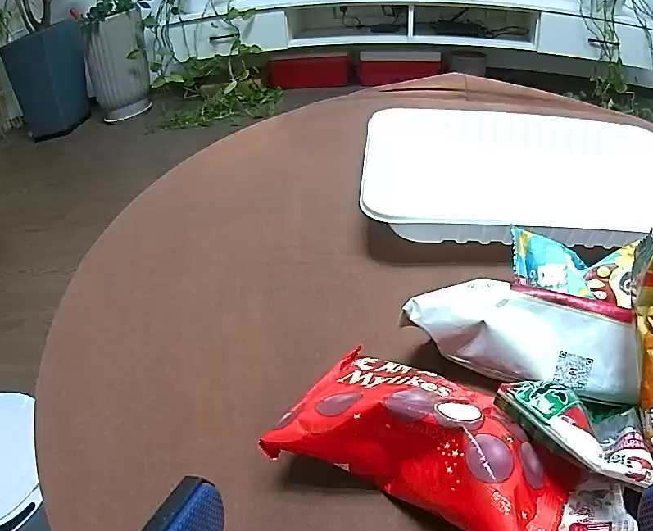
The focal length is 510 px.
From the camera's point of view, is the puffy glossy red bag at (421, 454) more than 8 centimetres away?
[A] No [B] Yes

[B]

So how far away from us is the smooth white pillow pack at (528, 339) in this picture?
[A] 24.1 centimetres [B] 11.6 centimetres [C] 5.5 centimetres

[A]

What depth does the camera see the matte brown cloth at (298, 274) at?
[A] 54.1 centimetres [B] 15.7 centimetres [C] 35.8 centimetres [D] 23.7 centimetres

[C]

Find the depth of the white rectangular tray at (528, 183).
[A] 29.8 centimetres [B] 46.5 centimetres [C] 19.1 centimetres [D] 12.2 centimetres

[B]

